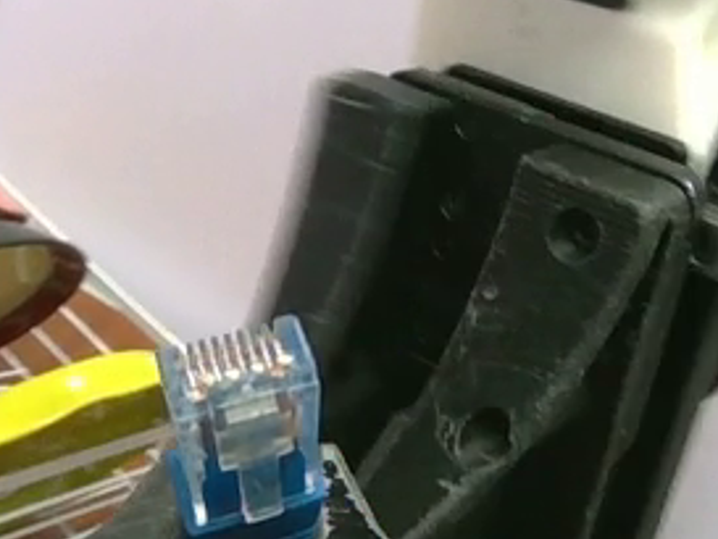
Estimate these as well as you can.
- closer one (the surface at (x=127, y=527), the surface at (x=193, y=295)): surface at (x=127, y=527)
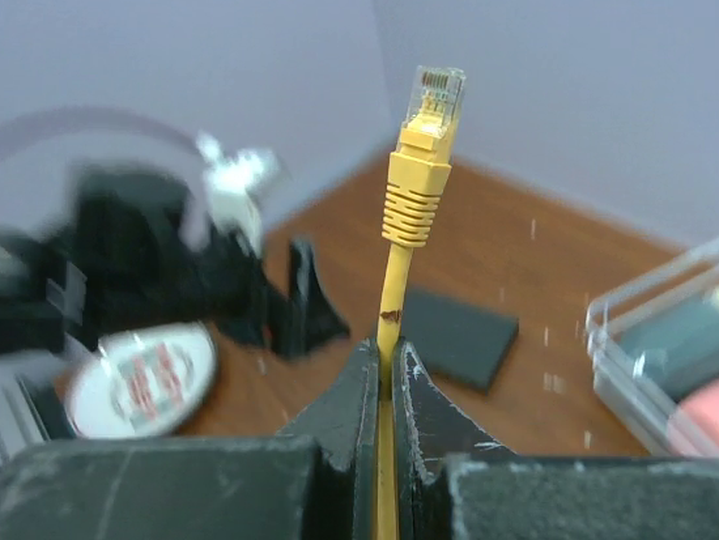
- closer one (the surface at (x=553, y=219), the surface at (x=455, y=156)): surface at (x=553, y=219)
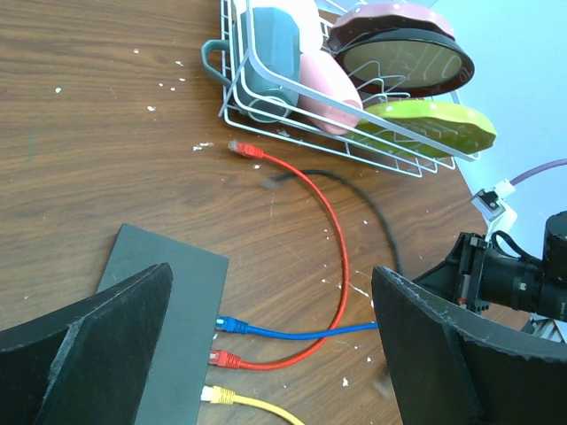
- closer one (the surface at (x=17, y=268), the surface at (x=467, y=243)): surface at (x=17, y=268)
